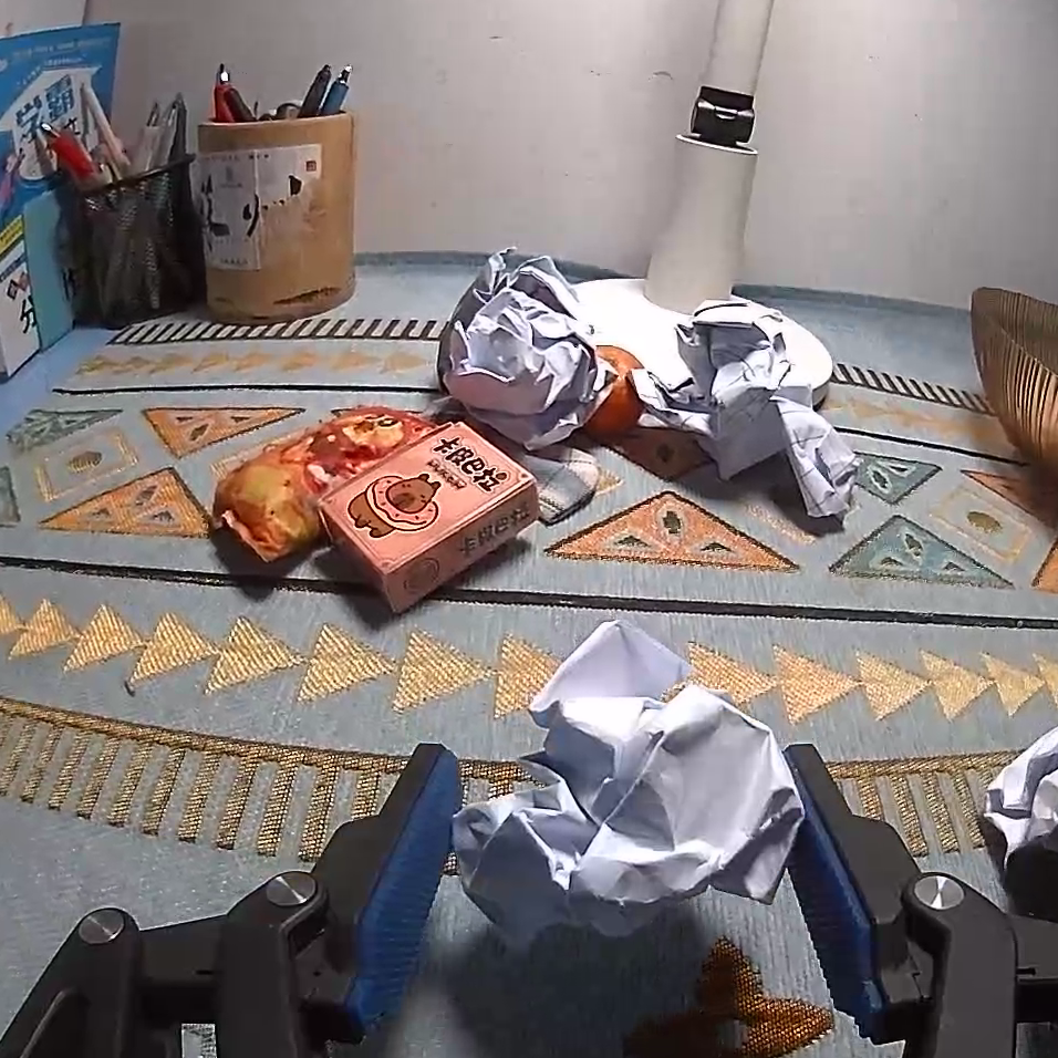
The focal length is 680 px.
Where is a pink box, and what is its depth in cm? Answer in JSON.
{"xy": [431, 509], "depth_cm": 19.1}
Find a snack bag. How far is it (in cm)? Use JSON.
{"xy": [287, 487], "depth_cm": 18.9}
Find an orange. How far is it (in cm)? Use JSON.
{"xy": [619, 387], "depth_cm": 25.6}
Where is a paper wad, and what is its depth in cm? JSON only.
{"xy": [635, 808], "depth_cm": 8.9}
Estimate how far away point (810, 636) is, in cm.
20.7
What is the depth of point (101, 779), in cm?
13.2
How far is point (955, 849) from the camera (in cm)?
15.4
